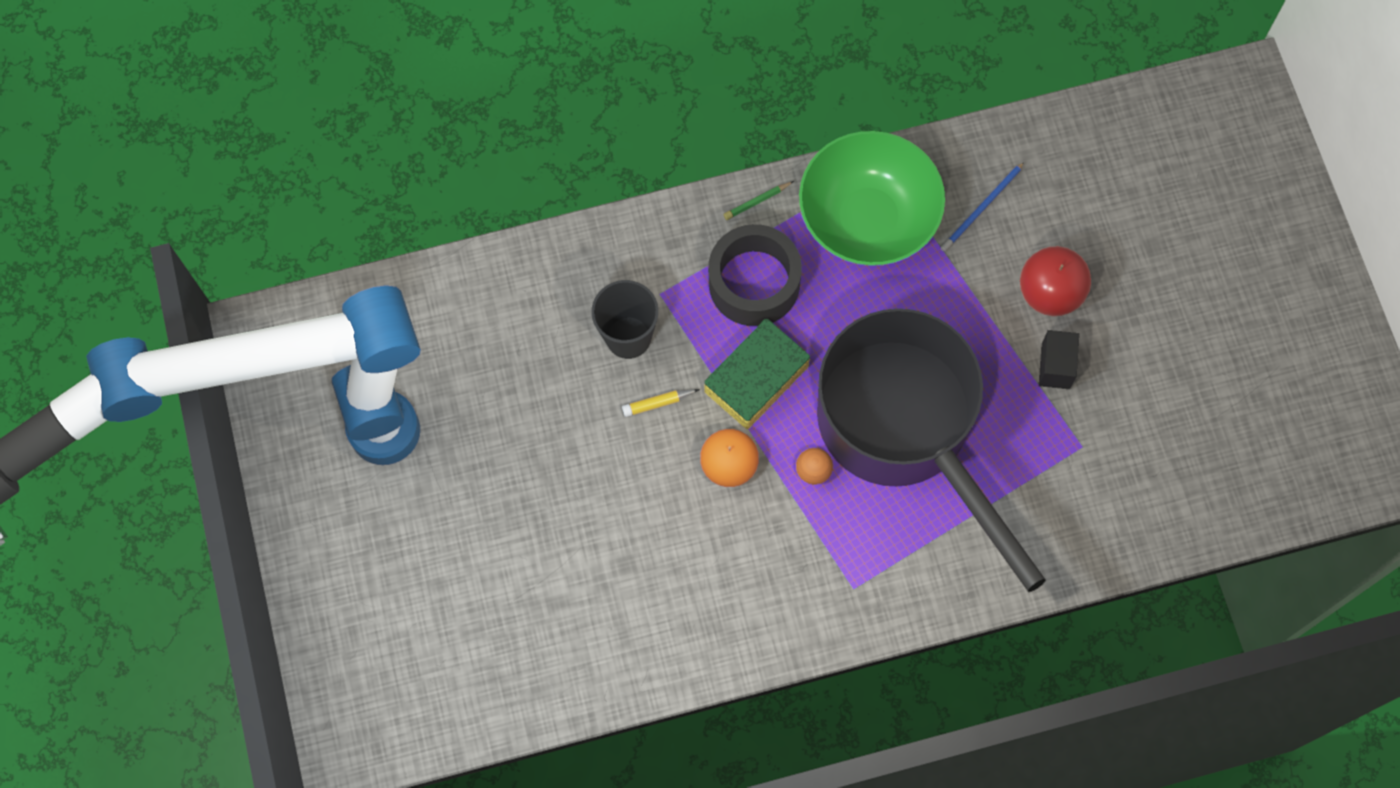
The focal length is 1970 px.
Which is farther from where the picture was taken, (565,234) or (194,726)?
(194,726)

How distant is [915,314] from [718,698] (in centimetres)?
44.9

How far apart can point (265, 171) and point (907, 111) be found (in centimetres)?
105.7

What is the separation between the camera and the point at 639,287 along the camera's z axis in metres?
2.090

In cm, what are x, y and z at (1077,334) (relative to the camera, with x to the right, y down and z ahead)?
(40.3, -6.4, 210.1)

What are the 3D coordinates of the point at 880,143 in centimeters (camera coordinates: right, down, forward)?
(20.0, -27.8, 218.0)

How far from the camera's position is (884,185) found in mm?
2201

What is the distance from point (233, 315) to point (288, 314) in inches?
2.39

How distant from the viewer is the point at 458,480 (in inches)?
82.98

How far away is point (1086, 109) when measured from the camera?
2234 millimetres

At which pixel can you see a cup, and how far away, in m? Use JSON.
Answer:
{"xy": [625, 317], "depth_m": 2.158}

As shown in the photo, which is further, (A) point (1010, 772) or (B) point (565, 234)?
(B) point (565, 234)

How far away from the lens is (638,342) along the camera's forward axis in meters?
2.078

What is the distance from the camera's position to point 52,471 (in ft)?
10.046

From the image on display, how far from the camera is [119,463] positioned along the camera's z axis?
306.5cm

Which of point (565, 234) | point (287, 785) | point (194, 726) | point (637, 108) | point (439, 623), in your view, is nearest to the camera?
point (287, 785)

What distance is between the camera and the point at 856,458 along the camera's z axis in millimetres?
2038

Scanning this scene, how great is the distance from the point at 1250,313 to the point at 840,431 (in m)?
0.472
